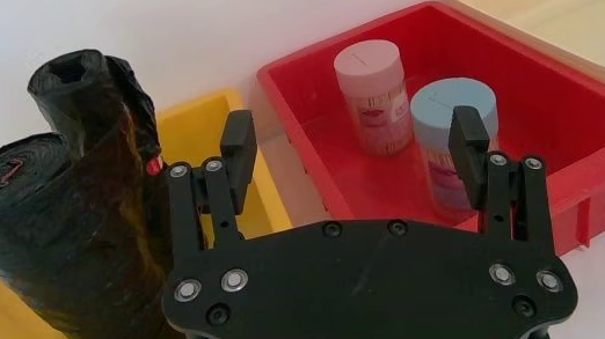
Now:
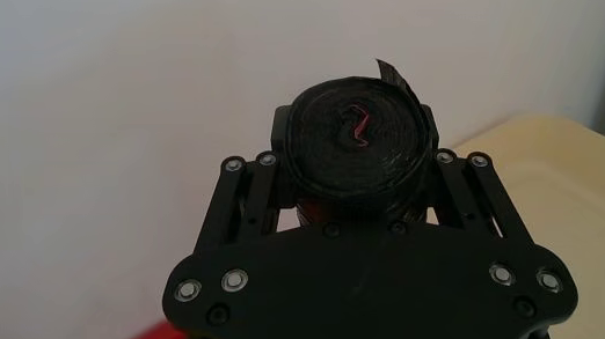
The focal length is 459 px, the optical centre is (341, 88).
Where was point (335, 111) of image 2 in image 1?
moved
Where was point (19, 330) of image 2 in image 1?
[194, 24]
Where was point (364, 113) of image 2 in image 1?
moved
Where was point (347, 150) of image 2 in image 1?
moved
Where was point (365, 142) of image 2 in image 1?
moved
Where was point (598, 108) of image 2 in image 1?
out of view
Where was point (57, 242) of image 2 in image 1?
out of view
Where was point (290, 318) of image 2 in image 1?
on the gripper
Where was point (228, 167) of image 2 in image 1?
on the gripper
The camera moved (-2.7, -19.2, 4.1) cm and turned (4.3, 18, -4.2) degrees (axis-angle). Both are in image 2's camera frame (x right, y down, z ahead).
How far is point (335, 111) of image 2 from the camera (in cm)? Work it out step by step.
In image 1: it moved, so can't triangulate
Estimated depth: about 15.0 cm
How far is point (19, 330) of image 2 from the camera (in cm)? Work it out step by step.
In image 1: (194, 24)
Lens distortion: small
Corrected for the turn = (194, 24) rotated by (-4.3, -18, 4.2) degrees = (18, 33)
Shift in y = 33 - 330 = -297 px
Pixels from centre = 33 - 88 = -55 px
Depth = (focal length * move down - pixels from centre * move ahead) / shift = (459 * (-19.2) - (-55) * 4.1) / (-297) = (-8812.8 - (-225.5)) / (-297) = -8587.3 / (-297) = 28.9 cm
